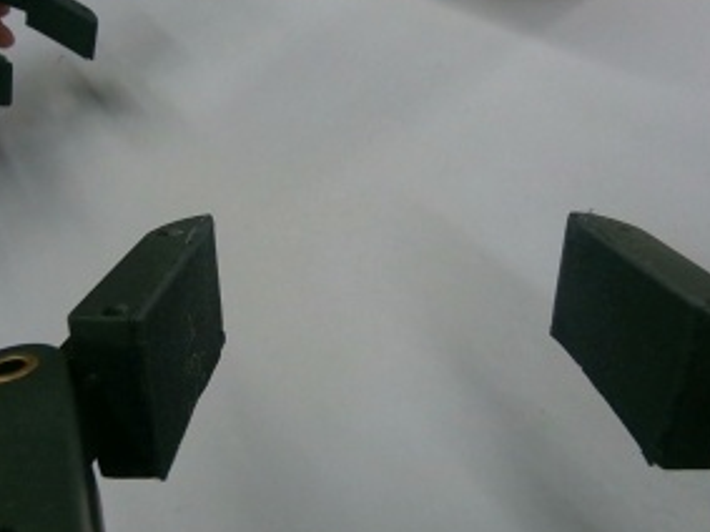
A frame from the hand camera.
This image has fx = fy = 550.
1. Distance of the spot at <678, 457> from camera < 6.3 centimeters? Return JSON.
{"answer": false}
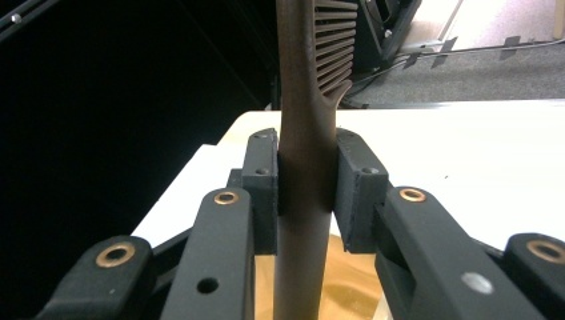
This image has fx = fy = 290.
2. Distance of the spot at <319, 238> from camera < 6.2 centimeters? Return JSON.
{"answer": false}
